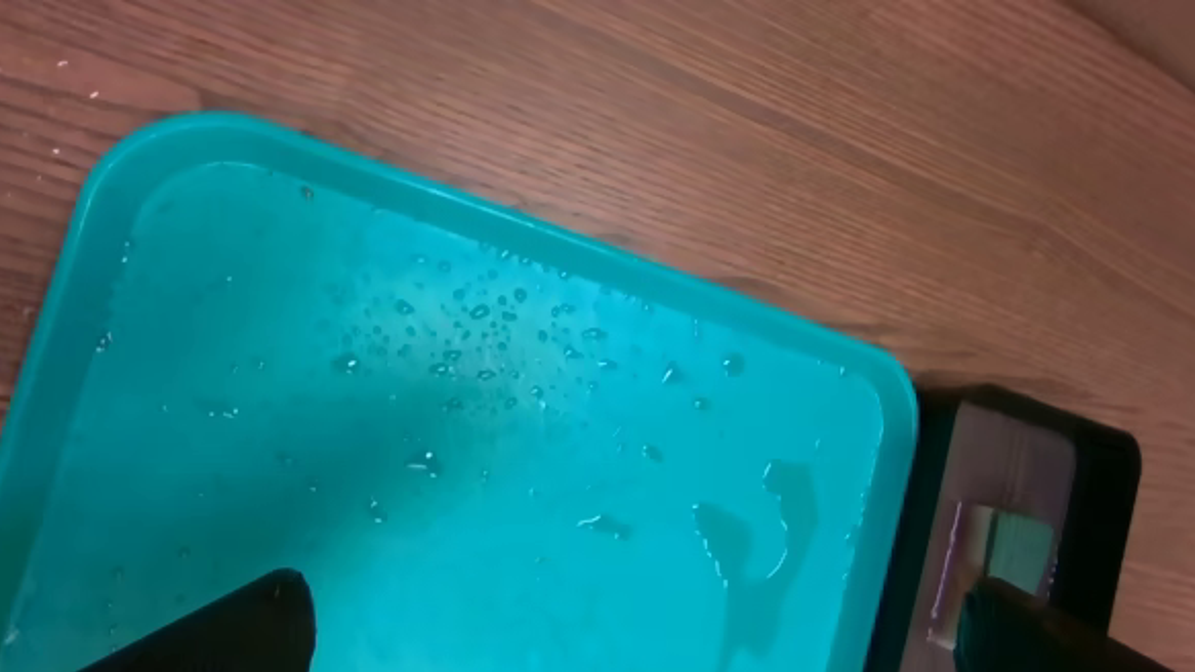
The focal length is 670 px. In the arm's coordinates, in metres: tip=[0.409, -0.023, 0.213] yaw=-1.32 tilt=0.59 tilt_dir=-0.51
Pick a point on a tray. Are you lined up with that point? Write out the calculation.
Tray: pixel (372, 388)
Going straight down, the gripper lands at: (425, 428)
Offset right in the image ≈ -0.021 m
Offset up in the image ≈ 0.018 m
Image right, in the arm's axes = (cos(yaw), sin(yaw)) = (cos(-1.32), sin(-1.32)) = (0.248, -0.969)
Image up, in the arm's axes = (-sin(yaw), cos(yaw)) = (0.969, 0.248)
Move = offset right × image right + offset up × image up = -0.021 × (0.248, -0.969) + 0.018 × (0.969, 0.248) = (0.012, 0.025) m
Target = tip + move = (0.409, -0.023) + (0.012, 0.025) = (0.421, 0.002) m
Distance to move = √(0.012² + 0.025²) = 0.028 m
Lined up (within 0.02 m)? 0.028 ≥ 0.02, so no
